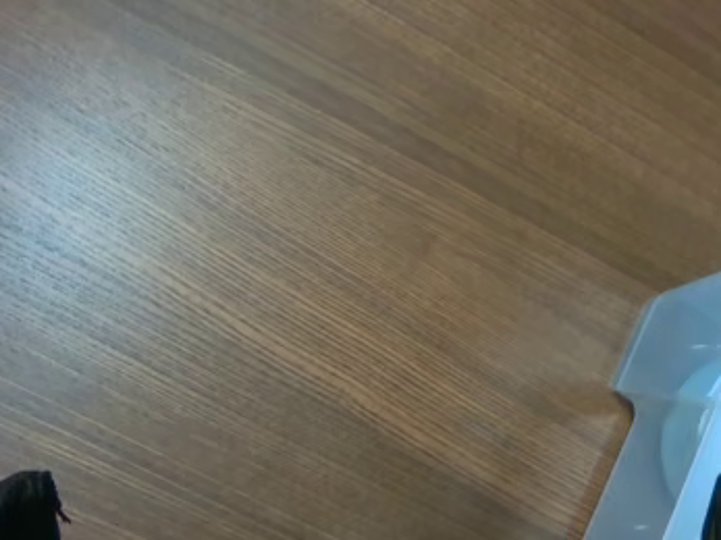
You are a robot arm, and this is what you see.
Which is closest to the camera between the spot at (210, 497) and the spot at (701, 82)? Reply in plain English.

The spot at (210, 497), by the look of it.

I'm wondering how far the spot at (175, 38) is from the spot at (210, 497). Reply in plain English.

The distance is about 0.23 meters.

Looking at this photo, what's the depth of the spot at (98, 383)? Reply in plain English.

About 0.32 meters from the camera.

